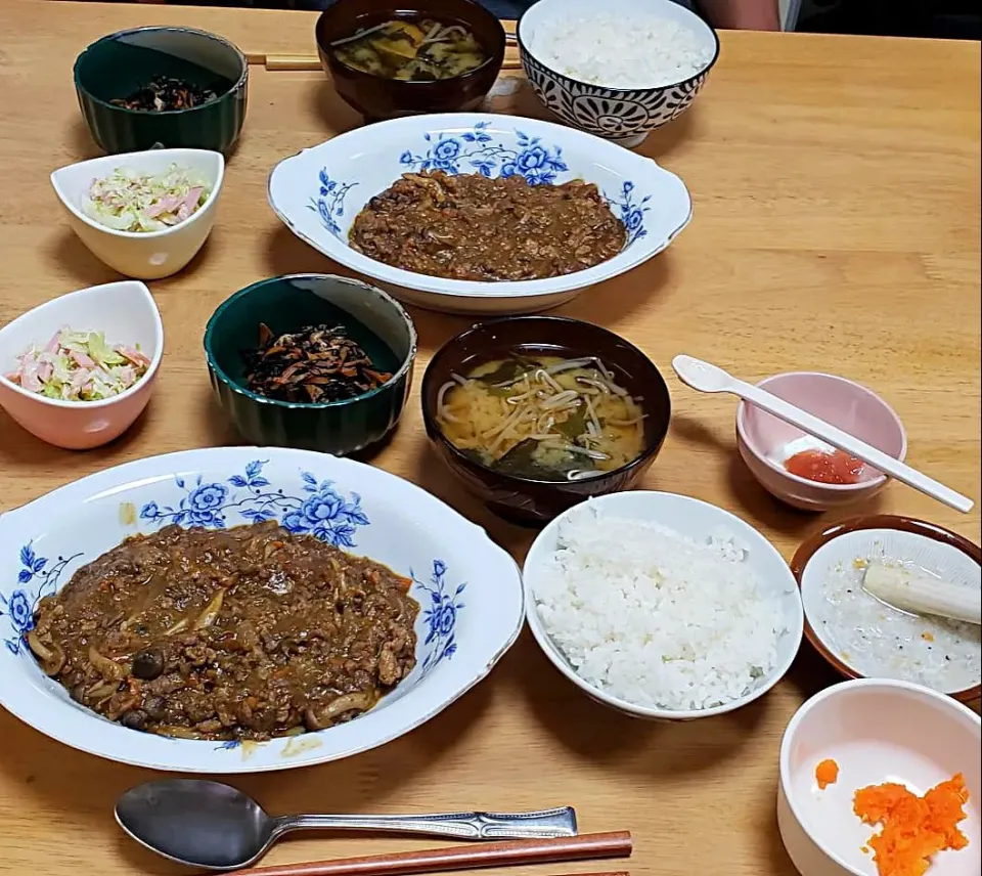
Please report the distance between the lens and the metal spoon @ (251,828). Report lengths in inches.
Looking through the camera, the metal spoon @ (251,828) is about 25.8 inches away.

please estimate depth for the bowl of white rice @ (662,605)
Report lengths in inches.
Judging by eye, the bowl of white rice @ (662,605) is 27.7 inches from the camera.

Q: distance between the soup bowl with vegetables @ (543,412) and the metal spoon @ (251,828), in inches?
Measured point to point, the soup bowl with vegetables @ (543,412) and the metal spoon @ (251,828) are 9.7 inches apart.

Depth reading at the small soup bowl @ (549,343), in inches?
From the viewpoint of this photo, the small soup bowl @ (549,343) is 32.2 inches away.

